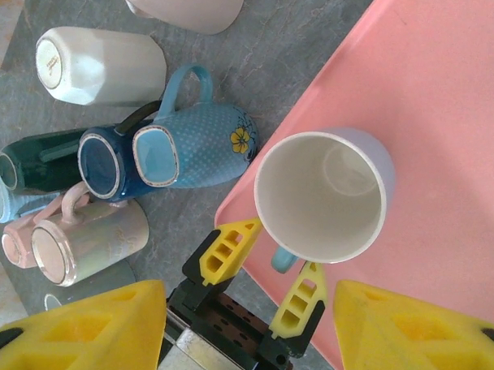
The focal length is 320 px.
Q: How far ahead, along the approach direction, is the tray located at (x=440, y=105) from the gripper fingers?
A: 16.7 centimetres
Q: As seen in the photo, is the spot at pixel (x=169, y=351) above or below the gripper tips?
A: below
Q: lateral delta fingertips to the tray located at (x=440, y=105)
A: right 14.4 centimetres
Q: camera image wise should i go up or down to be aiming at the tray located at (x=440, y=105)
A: up
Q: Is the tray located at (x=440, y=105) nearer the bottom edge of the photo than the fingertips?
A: no
